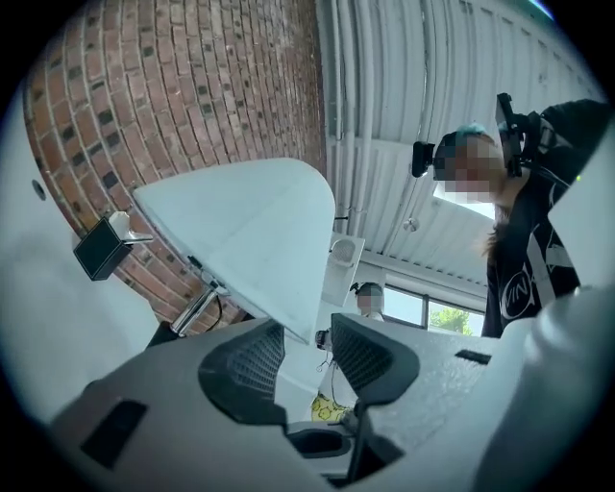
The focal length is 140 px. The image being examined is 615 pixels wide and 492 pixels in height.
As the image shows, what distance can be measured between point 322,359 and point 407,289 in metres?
2.042

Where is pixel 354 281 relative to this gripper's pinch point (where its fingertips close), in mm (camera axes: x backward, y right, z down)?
(-2294, 763, 588)

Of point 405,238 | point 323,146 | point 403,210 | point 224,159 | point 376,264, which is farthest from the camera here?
point 376,264

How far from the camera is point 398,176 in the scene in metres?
1.586

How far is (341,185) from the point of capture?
65.14 inches

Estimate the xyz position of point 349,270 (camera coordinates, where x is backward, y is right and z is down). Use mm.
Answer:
(-1045, 296, 197)

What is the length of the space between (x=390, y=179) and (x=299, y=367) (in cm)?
261.6

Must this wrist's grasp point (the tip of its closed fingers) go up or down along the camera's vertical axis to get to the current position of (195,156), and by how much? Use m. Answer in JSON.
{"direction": "up", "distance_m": 0.384}

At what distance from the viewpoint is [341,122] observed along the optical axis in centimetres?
114.9

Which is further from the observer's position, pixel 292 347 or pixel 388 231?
pixel 388 231

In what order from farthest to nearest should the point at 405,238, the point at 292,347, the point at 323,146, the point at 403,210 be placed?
the point at 405,238 > the point at 403,210 > the point at 292,347 > the point at 323,146

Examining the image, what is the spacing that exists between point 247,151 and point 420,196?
2019 mm

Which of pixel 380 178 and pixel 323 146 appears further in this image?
pixel 380 178

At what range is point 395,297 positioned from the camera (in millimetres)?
2416

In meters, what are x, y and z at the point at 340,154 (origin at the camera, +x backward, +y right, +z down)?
(-1.385, 0.332, -0.951)

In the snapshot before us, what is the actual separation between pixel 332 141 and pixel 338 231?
4.010 feet

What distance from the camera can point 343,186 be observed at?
1.632m

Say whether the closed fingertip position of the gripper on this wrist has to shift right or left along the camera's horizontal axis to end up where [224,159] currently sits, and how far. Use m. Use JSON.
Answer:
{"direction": "left", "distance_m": 0.378}

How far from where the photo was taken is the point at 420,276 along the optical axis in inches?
87.08

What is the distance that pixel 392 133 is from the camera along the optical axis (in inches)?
50.42

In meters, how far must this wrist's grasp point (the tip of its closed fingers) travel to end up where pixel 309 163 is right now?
1.358

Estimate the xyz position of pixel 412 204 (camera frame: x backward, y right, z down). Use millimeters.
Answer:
(-1711, 1410, -542)

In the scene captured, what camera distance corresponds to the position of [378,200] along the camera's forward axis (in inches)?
76.33

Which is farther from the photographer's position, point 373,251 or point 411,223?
point 373,251

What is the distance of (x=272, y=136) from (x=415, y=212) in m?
2.012

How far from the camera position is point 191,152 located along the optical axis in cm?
39.9

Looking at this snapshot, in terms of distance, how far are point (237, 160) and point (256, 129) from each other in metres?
0.211
